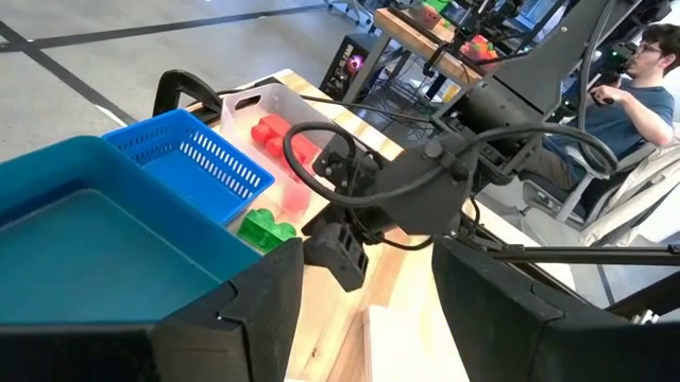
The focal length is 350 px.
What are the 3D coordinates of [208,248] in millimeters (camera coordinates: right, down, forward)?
(-134, 55, 345)

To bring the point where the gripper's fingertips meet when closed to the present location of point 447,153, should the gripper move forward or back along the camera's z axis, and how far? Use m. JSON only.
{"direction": "forward", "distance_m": 0.127}

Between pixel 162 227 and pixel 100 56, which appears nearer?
pixel 162 227

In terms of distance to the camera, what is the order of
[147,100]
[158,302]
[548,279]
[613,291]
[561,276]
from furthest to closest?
[613,291], [147,100], [561,276], [548,279], [158,302]

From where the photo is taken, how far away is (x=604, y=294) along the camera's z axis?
2575mm

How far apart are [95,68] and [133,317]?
6.456 feet

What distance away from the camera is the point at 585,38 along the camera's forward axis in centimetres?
30.0

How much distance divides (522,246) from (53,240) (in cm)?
63.6

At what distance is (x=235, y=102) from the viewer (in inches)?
19.35

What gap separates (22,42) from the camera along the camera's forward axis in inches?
64.67

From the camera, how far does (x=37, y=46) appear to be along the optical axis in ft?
5.488

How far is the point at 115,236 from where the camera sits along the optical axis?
34.0 cm

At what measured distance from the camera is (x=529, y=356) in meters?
0.062

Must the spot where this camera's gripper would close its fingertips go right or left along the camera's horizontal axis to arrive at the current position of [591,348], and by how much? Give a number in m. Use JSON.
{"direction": "right", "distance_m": 0.025}

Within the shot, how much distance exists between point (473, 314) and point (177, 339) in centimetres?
6.7

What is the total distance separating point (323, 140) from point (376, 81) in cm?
225.7

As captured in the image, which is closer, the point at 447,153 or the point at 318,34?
the point at 447,153

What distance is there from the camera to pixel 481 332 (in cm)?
7.8

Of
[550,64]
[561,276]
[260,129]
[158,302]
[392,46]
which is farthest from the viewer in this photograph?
[392,46]

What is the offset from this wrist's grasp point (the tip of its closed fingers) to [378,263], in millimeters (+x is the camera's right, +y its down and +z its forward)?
(42, 79, 377)

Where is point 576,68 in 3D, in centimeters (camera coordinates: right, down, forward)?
(20.8, -11.2, 30.1)

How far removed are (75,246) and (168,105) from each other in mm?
283

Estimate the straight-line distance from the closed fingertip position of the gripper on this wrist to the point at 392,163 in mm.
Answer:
153

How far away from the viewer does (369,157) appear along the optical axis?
0.328 meters

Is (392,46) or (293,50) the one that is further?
(293,50)

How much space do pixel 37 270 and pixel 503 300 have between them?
368mm

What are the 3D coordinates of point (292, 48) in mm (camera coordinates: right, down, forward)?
(-442, -1306, 3066)
